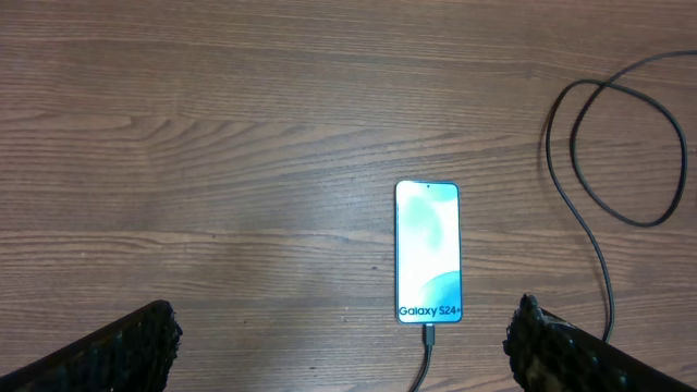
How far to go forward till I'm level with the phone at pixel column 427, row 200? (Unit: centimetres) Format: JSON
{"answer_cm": 29.5}
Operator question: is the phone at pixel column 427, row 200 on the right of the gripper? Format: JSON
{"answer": true}
